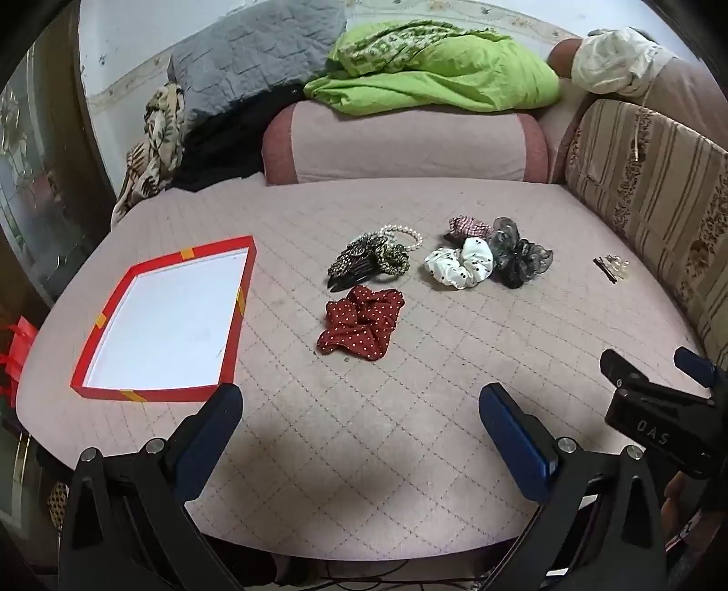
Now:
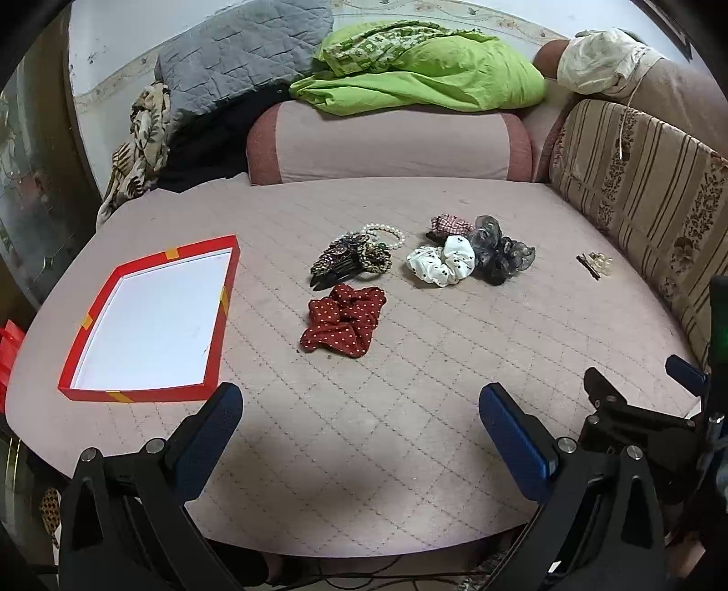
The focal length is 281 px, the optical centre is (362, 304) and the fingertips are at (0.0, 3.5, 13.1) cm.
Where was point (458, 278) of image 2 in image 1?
[476, 281]
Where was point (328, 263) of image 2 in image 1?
[345, 264]
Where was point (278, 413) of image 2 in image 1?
[294, 415]
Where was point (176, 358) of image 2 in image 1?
[191, 358]
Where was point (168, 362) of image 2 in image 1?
[182, 362]
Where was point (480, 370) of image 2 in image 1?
[497, 375]
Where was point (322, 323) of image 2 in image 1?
[339, 325]
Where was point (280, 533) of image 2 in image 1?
[290, 535]
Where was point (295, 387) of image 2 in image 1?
[311, 389]
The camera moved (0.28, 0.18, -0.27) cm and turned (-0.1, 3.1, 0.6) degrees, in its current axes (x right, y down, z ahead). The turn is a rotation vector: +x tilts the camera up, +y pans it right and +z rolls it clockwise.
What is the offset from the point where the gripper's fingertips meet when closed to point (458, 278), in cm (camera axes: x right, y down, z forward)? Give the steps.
Match in image 1: (476, 281)
Lens distortion: small
Corrected for the turn = (476, 281) rotated by (0.1, -3.1, -0.6) degrees = (458, 280)
Disparity in y = 280 − 278 = 2 px, too small to triangulate
Depth ≈ 33.5 cm
Right of the camera ≈ 12.0 cm
Down from the camera ≈ -3.3 cm
From the fingertips = (right, down, depth) − fingertips = (12.0, -3.3, 33.5) − (0.0, 3.5, 13.1) = (12.0, -6.8, 20.4) cm
Between the fingers? no
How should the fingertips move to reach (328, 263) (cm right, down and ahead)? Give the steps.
Match in image 1: (345, 264)
Lens distortion: small
Corrected for the turn = (345, 264) rotated by (0.1, -3.1, -0.6) degrees = (329, 264)
Disparity in x = 329 − 328 = 1 px, too small to triangulate
Depth ≈ 34.7 cm
Right of the camera ≈ -4.3 cm
Down from the camera ≈ -5.2 cm
From the fingertips = (right, down, depth) − fingertips = (-4.3, -5.2, 34.7) − (0.0, 3.5, 13.1) = (-4.3, -8.7, 21.6) cm
Between the fingers? no
